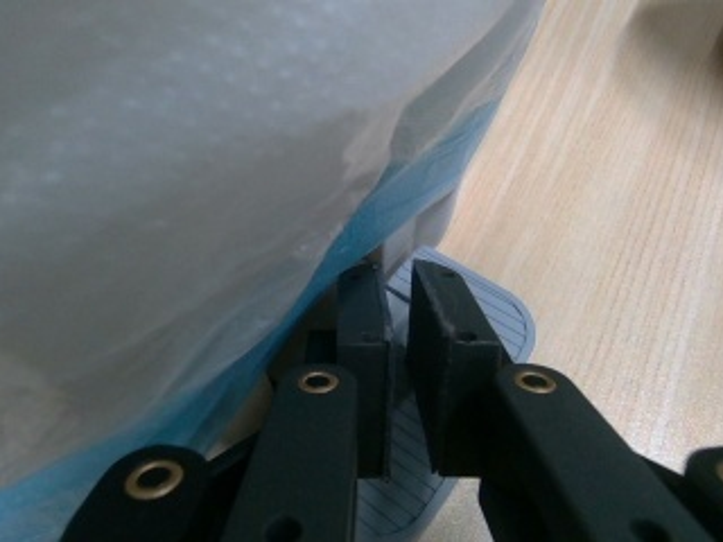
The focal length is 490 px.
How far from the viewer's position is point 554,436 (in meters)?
0.055

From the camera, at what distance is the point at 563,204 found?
0.154 m

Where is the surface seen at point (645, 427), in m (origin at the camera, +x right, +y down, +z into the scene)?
(0.065, 0.036, 0.112)

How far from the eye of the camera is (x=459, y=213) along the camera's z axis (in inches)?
6.03

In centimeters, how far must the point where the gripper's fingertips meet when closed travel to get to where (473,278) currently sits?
3.1

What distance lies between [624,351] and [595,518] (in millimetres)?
91

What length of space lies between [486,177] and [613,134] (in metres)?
0.051

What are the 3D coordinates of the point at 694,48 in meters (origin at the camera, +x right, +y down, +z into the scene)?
(0.137, -0.092, 0.202)

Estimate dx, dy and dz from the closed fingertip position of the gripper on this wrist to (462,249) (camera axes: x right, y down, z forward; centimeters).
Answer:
(2.2, -1.4, 3.1)

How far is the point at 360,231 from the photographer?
3.79 inches

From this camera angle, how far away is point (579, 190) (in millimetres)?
157

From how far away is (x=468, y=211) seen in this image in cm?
15.4

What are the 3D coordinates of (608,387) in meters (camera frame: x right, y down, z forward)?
(0.059, 0.028, 0.118)

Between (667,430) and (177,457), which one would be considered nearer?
(177,457)

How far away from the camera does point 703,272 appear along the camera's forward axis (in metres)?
0.137

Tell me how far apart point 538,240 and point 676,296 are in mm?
38

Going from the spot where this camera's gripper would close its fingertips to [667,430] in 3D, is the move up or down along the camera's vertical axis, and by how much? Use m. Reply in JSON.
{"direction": "down", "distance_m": 0.029}

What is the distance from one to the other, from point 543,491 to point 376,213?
60 millimetres

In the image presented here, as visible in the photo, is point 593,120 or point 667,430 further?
point 593,120

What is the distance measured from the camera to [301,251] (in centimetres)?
8.6

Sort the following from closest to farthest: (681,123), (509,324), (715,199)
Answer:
1. (509,324)
2. (715,199)
3. (681,123)

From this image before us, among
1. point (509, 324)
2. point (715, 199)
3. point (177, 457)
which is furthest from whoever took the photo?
point (715, 199)

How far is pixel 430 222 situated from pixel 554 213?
4.9 cm

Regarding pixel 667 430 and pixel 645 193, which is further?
pixel 645 193

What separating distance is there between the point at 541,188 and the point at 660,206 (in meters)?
0.036

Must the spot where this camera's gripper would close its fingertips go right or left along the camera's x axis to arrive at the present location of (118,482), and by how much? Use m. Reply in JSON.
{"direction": "left", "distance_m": 0.034}

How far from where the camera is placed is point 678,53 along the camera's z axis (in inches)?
7.92
